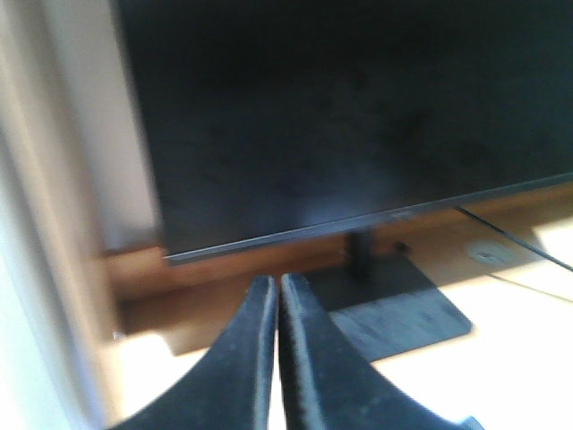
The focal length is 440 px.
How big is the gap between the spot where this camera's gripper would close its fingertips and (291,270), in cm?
57.0

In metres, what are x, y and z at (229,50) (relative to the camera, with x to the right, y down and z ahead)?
(-0.038, -0.125, 0.379)

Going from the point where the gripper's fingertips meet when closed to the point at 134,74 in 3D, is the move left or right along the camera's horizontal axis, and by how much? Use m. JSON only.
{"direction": "left", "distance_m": 0.115}

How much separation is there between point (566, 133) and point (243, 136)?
1.287ft

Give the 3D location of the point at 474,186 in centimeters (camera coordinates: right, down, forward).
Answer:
(23.2, -1.2, 51.7)

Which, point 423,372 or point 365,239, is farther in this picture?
point 365,239

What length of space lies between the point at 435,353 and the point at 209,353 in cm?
50.4

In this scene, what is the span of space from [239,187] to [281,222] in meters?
0.06

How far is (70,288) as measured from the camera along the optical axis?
14.07 inches

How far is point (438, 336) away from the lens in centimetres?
53.9

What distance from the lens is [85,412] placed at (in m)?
0.43

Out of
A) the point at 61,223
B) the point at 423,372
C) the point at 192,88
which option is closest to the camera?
the point at 61,223

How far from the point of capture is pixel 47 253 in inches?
13.32

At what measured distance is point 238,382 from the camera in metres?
0.07

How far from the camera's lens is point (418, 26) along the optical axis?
0.42m

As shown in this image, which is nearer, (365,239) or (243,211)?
(243,211)

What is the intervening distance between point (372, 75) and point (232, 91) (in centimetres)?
13.7

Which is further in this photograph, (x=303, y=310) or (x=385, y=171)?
(x=385, y=171)

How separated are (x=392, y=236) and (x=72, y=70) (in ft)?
1.75

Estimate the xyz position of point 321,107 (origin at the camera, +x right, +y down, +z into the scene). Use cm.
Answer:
(4.5, -8.5, 42.2)

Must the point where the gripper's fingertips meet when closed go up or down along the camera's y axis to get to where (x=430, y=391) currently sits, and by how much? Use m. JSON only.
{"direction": "down", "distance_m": 0.175}

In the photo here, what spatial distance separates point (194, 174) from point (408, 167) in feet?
0.75

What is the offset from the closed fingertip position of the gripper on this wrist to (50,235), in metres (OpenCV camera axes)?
(-0.166, -0.002, 0.211)

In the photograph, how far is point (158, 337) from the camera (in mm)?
579

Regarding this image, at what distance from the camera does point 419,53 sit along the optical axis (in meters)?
0.43

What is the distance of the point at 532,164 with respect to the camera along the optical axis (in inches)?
20.85

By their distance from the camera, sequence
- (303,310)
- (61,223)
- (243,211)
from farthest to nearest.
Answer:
1. (243,211)
2. (61,223)
3. (303,310)
